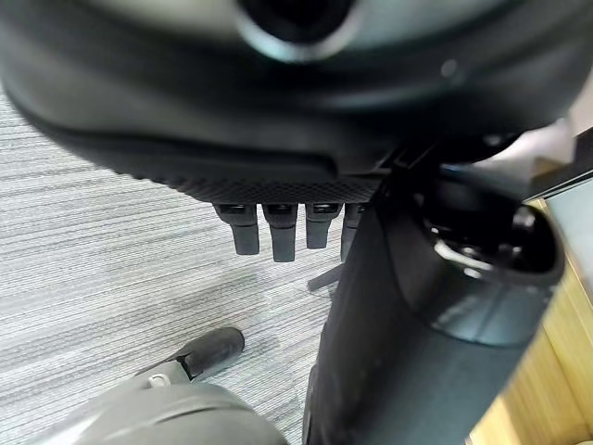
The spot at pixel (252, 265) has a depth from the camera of 22.6 in.
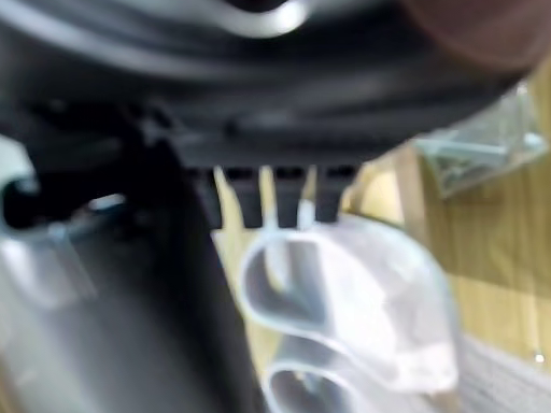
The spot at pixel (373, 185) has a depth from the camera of 6.5 in.
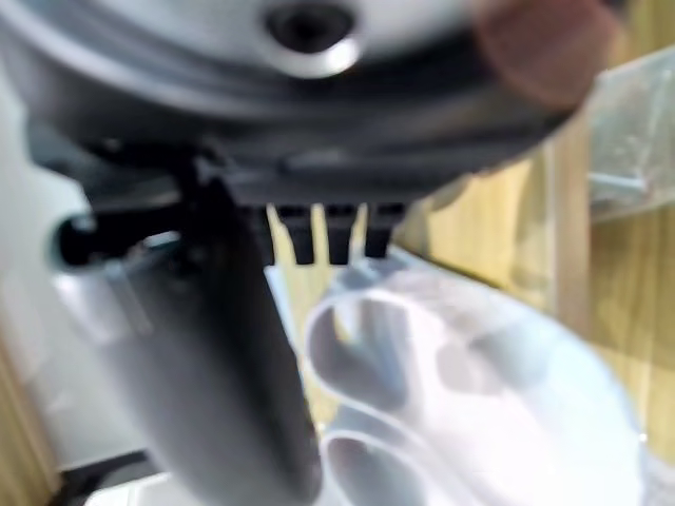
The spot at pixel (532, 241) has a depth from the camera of 4.6 in.
